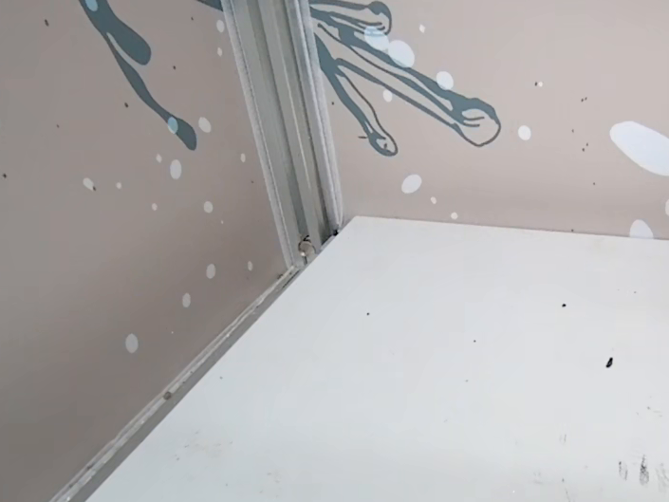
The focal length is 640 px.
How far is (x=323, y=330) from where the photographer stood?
15.46 inches

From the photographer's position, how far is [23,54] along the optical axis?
37.5 centimetres

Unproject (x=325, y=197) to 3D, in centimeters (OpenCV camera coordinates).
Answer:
(-0.1, -3.8, 55.5)

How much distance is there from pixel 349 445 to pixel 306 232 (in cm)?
27.3

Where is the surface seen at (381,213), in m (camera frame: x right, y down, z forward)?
(0.043, -0.028, 0.552)

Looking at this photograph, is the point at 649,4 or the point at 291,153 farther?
the point at 291,153

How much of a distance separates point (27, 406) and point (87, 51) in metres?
0.176

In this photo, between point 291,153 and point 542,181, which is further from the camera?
point 291,153

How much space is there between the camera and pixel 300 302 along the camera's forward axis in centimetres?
42.6

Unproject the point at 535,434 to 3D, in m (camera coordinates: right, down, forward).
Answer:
(0.092, 0.079, 0.281)

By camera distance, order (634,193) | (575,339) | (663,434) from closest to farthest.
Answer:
(663,434) < (575,339) < (634,193)

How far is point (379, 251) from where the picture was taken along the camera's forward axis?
467 mm

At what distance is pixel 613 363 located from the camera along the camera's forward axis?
1.023 ft

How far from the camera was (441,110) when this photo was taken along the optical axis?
1.629 ft

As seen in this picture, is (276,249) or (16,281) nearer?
(16,281)

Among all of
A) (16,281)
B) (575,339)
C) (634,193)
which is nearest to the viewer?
(575,339)

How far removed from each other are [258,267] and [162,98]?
137 millimetres

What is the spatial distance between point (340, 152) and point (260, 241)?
0.300 ft

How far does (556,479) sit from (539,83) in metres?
0.290

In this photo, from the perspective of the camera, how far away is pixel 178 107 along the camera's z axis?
1.518 ft

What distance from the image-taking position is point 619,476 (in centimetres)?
24.8

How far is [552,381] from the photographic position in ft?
1.018

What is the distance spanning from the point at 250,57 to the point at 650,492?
1.283 feet
